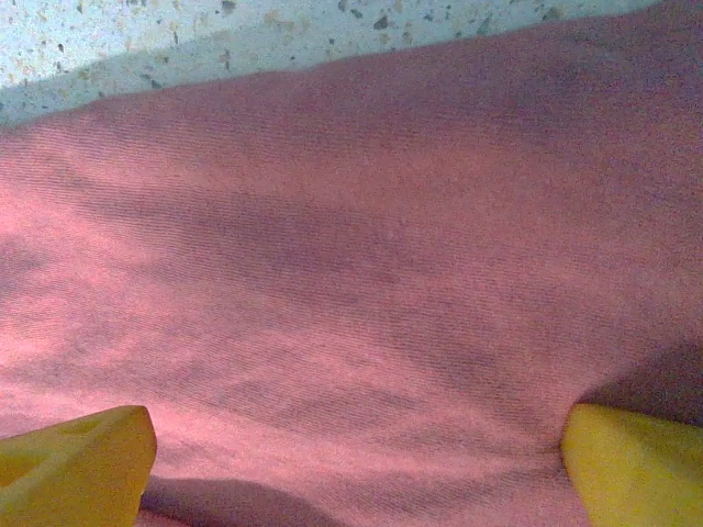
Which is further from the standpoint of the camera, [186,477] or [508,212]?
[186,477]

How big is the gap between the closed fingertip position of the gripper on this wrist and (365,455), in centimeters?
1.7

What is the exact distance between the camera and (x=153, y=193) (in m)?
0.106

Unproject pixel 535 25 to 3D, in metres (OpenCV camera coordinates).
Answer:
(0.032, -0.043, 0.075)

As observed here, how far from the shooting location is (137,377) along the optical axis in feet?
0.425

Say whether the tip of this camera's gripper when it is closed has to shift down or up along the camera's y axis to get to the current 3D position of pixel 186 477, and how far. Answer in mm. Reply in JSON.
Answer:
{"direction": "down", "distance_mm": 30}

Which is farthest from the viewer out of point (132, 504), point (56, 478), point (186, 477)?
point (186, 477)

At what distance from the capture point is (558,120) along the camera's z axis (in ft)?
0.250

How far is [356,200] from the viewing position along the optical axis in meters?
0.091

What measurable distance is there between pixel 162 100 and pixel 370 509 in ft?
0.373

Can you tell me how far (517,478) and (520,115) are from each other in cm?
7.6

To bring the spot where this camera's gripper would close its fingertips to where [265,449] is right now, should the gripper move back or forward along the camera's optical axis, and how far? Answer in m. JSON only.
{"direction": "forward", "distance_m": 0.025}

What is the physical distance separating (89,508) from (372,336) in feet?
0.201

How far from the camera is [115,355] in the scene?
0.131 meters

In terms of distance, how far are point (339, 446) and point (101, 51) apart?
11.8 centimetres

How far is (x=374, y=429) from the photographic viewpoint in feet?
0.336

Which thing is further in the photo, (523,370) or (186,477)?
(186,477)

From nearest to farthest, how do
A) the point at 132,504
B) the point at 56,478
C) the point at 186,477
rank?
the point at 56,478
the point at 132,504
the point at 186,477

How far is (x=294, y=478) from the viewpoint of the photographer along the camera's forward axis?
4.59 inches

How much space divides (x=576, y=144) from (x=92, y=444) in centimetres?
9.9

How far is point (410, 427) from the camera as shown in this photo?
0.100 metres

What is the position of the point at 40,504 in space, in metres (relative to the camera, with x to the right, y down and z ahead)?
(-0.046, 0.035, 0.062)

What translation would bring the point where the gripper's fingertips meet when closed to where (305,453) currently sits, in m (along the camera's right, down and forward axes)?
(-0.014, 0.014, 0.020)

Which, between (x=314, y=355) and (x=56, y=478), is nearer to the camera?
(x=56, y=478)

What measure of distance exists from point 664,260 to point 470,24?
0.055 metres

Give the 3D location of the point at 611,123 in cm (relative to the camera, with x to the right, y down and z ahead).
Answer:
(4.4, -2.4, 7.2)

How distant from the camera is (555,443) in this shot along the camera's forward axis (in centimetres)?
8.8
